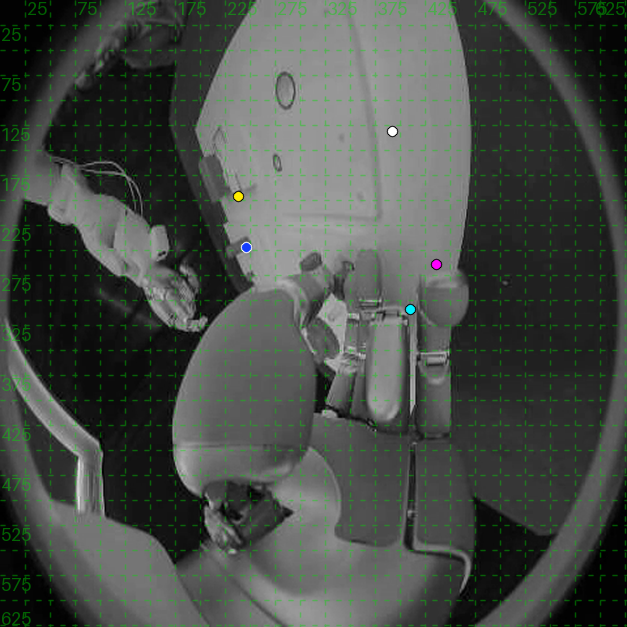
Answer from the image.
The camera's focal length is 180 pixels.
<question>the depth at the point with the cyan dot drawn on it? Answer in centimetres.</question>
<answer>Close to 12.0 cm.</answer>
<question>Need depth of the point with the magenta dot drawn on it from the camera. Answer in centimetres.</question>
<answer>Close to 9.1 cm.</answer>
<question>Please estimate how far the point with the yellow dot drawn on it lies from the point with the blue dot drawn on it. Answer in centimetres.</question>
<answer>I get 6.0 cm.</answer>
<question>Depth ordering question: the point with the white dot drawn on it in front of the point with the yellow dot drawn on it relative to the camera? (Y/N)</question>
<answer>Y</answer>
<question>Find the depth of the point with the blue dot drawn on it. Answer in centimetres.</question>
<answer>Somewhere near 23.5 cm.</answer>
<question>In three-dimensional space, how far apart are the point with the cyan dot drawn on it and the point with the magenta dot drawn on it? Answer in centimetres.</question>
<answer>They're about 3.6 cm apart.</answer>
